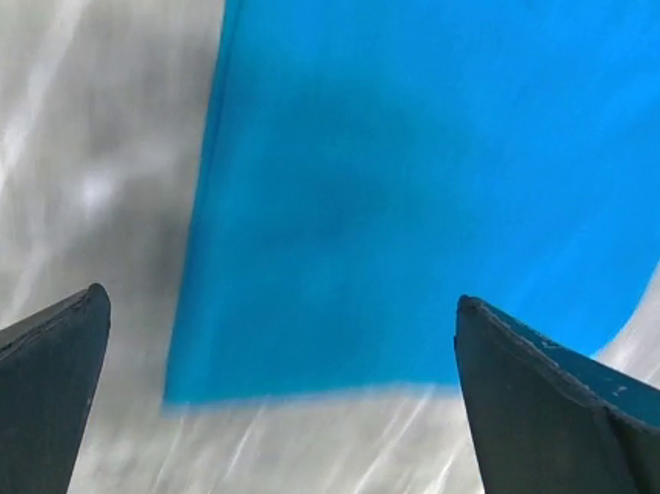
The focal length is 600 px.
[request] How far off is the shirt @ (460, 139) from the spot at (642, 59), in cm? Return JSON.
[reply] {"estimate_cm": 10.1}
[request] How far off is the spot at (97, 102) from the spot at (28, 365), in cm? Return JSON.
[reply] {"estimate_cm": 9.6}
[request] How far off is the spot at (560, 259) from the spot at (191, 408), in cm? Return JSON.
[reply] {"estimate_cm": 18.2}
